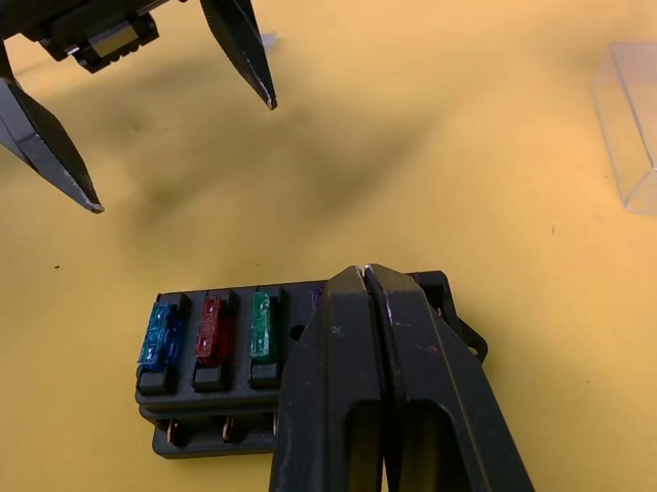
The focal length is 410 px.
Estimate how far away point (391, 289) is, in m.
0.078
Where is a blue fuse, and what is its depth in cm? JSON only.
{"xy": [158, 354], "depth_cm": 11.0}
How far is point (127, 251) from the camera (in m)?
0.166
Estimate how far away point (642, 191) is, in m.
0.161
